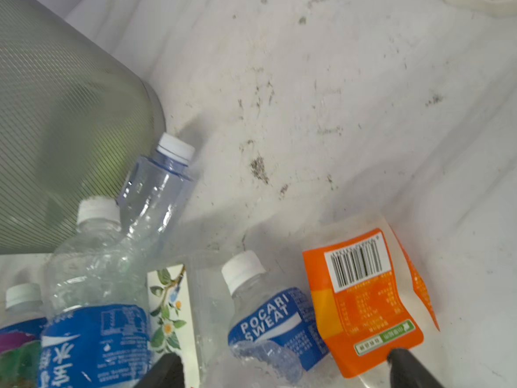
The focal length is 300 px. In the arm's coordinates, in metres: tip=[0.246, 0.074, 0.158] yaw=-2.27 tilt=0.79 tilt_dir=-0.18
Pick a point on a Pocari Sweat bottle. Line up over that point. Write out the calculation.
Pocari Sweat bottle: pixel (274, 311)
Where the gripper would land: (351, 315)
Gap right in the image ≈ -0.047 m
Gap up in the image ≈ 0.000 m
Image right, in the arm's axes = (cos(yaw), sin(yaw)) = (cos(-2.27), sin(-2.27)) = (-0.644, -0.765)
Image up, in the arm's axes = (-sin(yaw), cos(yaw)) = (0.765, -0.644)
Move = gap right × image right + gap up × image up = -0.047 × (-0.644, -0.765) + 0.000 × (0.765, -0.644) = (0.030, 0.036) m
Target = tip + move = (0.246, 0.074) + (0.030, 0.036) = (0.276, 0.110) m
Length of the move = √(0.030² + 0.036²) = 0.047 m
Lined up already (within 0.02 m)? 0.047 ≥ 0.02, so no
